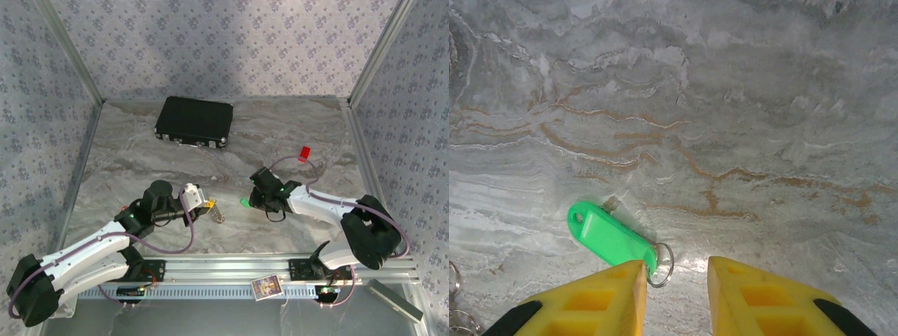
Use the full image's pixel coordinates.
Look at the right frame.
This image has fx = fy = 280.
From the hand's current position, the green key tag at [611, 238] is to the left.
The remaining forward travel before the fingers are even with the green key tag at [611, 238] is 0.026 m.
